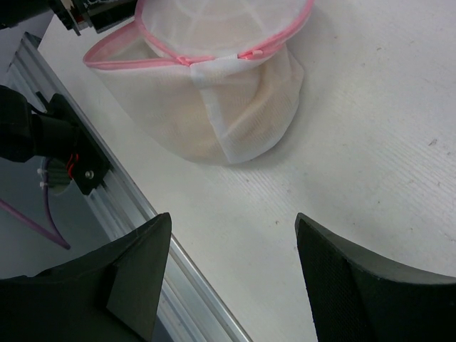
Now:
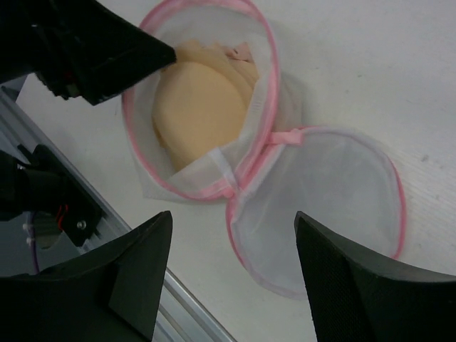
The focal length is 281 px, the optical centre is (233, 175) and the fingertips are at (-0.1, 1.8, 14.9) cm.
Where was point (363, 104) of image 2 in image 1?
[378, 79]
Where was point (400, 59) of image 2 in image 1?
[426, 33]
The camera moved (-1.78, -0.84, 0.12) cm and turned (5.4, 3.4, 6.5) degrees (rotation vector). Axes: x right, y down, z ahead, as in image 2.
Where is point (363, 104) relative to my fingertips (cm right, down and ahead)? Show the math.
Same point in image 1: (378, 79)
Lens distortion: small
With the camera's turn undone = (378, 79) rotated by (-5.4, -3.4, -6.5) degrees = (344, 96)
Disparity in x = 344 - 363 = -19 px
Pixels from centre = 344 - 233 = 111 px
Depth = (focal length · move right - pixels from centre · move ahead) / disparity = (281 · (-1.78) - 111 · 0.12) / (-19) = (-500.18 - 13.32) / (-19) = -513.5 / (-19) = 27.0 cm
Right of the camera = (x - centre x) · depth / focal length = (363 - 233) · 27.0 / 281 = 12.5 cm
Down from the camera = (y - centre y) · depth / focal length = (104 - 175) · 27.0 / 281 = -6.8 cm
From the fingertips = (right, down, depth) - fingertips = (12.5, -6.8, 27.0) - (-0.1, 1.8, 14.9) = (12.6, -8.6, 12.1) cm
Between the fingers? no
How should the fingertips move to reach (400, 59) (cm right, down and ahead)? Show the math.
Same point in image 1: (426, 33)
Lens distortion: small
With the camera's turn undone = (426, 33) rotated by (-5.4, -3.4, -6.5) degrees = (381, 51)
Disparity in x = 381 - 400 = -19 px
Pixels from centre = 381 - 233 = 148 px
Depth = (focal length · move right - pixels from centre · move ahead) / disparity = (281 · (-1.78) - 148 · 0.12) / (-19) = (-500.18 - 17.76) / (-19) = -517.94 / (-19) = 27.3 cm
Right of the camera ≈ 16.4 cm
Down from the camera ≈ -11.4 cm
From the fingertips = (right, down, depth) - fingertips = (16.4, -11.4, 27.3) - (-0.1, 1.8, 14.9) = (16.5, -13.2, 12.4) cm
Between the fingers? no
